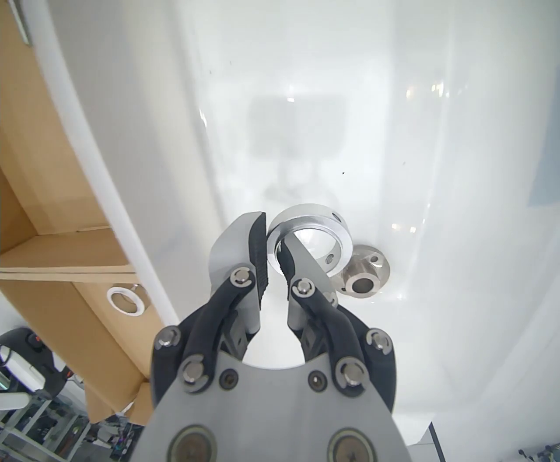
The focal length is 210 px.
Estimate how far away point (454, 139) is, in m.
0.14
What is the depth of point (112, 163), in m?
0.09
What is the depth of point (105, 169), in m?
0.08
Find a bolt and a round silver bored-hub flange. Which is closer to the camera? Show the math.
Bolt: pixel (193, 371), depth ≈ 5.8 cm
Round silver bored-hub flange: pixel (366, 273), depth ≈ 17.6 cm
Compare the depths: 5.8 < 17.6
Closer to the camera: bolt
